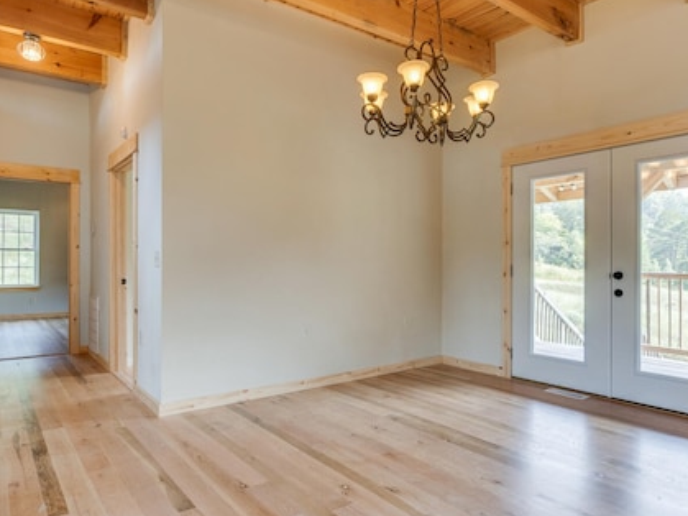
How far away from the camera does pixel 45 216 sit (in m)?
9.67

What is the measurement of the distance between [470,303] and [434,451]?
2.32 metres

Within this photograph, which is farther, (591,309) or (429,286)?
(429,286)

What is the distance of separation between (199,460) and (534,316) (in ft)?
10.1

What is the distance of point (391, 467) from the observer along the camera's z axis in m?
2.64

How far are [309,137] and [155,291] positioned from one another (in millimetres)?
1818

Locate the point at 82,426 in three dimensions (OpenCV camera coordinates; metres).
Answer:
(-1.78, 1.15, 3.32)

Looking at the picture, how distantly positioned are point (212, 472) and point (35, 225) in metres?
8.97

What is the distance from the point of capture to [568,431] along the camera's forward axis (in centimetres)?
316

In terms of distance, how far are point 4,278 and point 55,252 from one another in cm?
97

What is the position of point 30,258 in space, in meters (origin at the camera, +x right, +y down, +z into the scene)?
(-6.08, 0.02, 9.54)

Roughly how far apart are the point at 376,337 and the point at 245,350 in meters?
1.39

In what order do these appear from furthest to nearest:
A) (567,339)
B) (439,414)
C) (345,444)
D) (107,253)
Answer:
1. (107,253)
2. (567,339)
3. (439,414)
4. (345,444)

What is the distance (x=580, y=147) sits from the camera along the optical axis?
403 centimetres

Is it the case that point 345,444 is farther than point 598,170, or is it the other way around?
point 598,170

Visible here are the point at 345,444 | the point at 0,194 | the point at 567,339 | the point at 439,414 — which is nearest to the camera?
the point at 345,444

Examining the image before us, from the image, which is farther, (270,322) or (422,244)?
(422,244)

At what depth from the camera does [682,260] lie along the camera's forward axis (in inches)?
136

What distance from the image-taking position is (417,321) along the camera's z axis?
5051mm

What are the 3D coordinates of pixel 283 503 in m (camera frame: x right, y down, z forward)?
(-0.28, 1.15, 2.25)

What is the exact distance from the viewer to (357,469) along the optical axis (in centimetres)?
262

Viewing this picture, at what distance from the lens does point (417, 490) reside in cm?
237

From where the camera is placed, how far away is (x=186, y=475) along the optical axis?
2.56m
